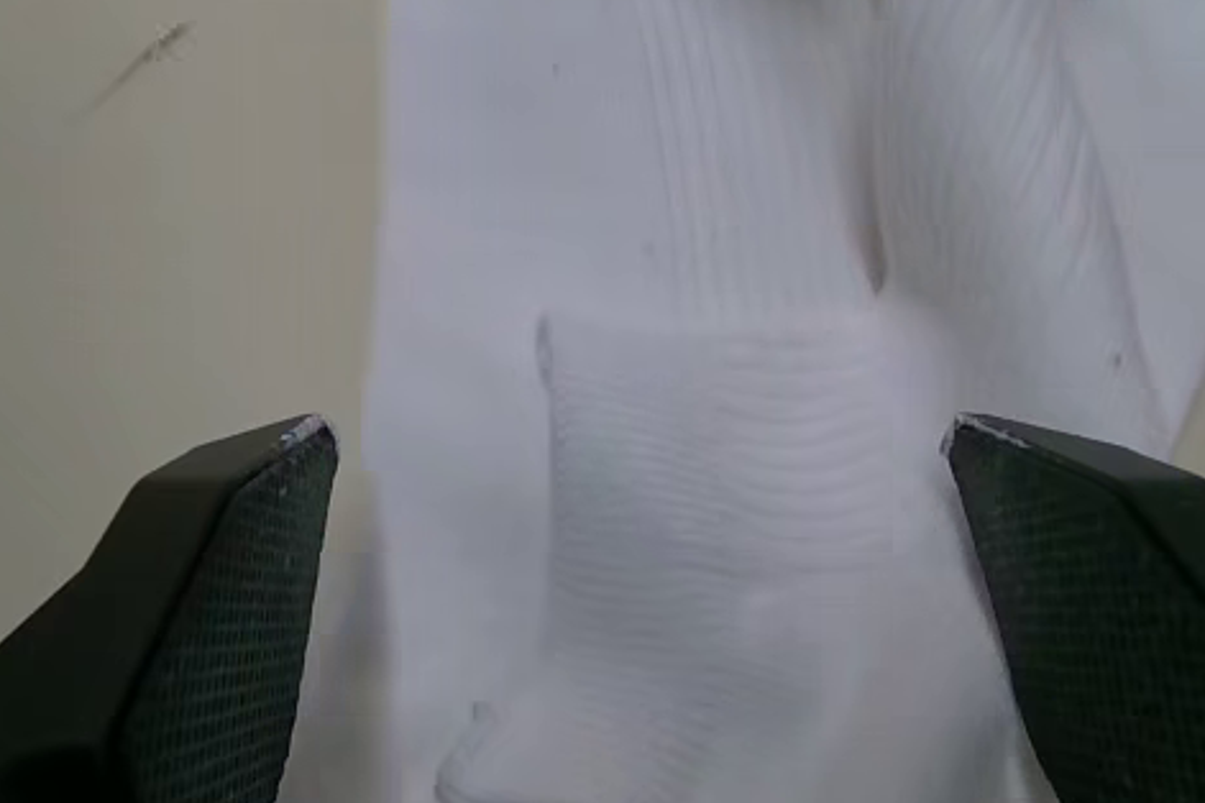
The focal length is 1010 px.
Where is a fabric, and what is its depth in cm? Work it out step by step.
Pixel: (727, 221)
Edge pixels: (376, 319), (1180, 420)
Apparent size = √((1180 - 376)² + (420 - 319)²) = 810 px
Real size ≈ 10.2 cm
Distance = focal length × real size / apparent size = 1010 × 10.2 / 810 = 12.7 cm
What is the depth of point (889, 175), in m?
0.13
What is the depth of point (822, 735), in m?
0.09
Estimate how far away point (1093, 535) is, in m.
0.08
